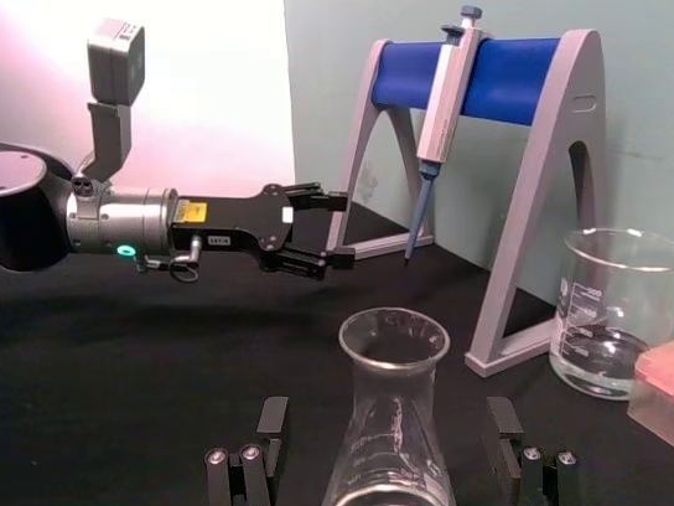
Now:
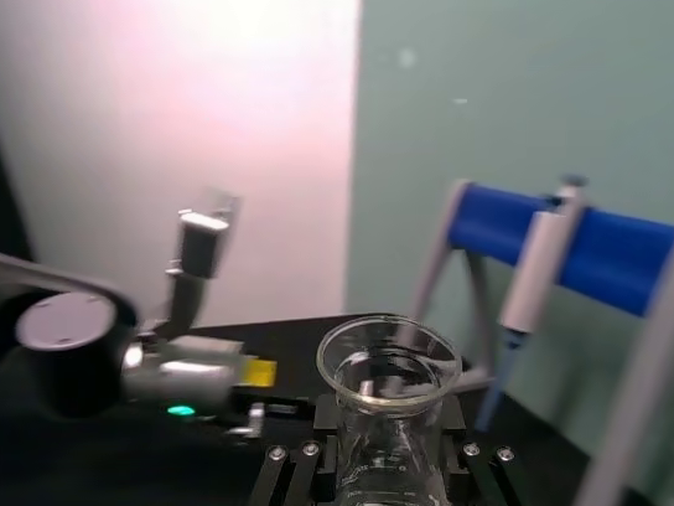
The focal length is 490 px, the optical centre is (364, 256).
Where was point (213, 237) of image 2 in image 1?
[121, 61]
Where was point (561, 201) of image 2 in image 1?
[462, 33]
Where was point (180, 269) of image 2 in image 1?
[94, 99]
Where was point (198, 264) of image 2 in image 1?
[111, 91]
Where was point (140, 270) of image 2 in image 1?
hidden
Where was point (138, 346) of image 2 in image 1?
[73, 192]
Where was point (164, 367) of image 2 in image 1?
[102, 210]
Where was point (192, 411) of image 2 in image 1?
[135, 250]
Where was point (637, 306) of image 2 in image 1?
[527, 119]
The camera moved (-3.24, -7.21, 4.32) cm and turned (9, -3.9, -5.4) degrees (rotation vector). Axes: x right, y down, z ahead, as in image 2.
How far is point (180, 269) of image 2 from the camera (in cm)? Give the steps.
Same point in image 1: (94, 99)
Lens distortion: small
With the camera's turn undone = (94, 99) rotated by (-9, 3.9, 5.4) degrees = (157, 163)
Disparity in y = 163 - 269 = -106 px
Pixels from centre = 163 - 256 = -93 px
Depth = (focal length * move down - pixels from centre * move ahead) / disparity = (490 * (-7.21) - (-93) * 4.32) / (-106) = (-3532.9 - (-401.76)) / (-106) = -3131.14 / (-106) = 29.5 cm
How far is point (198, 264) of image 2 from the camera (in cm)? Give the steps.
Same point in image 1: (111, 91)
Lens distortion: small
With the camera's turn undone = (111, 91) rotated by (-9, 3.9, 5.4) degrees = (173, 157)
Disparity in y = 157 - 264 = -107 px
Pixels from centre = 157 - 256 = -99 px
Depth = (focal length * move down - pixels from centre * move ahead) / disparity = (490 * (-7.21) - (-99) * 4.32) / (-107) = (-3532.9 - (-427.68)) / (-107) = -3105.22 / (-107) = 29.0 cm
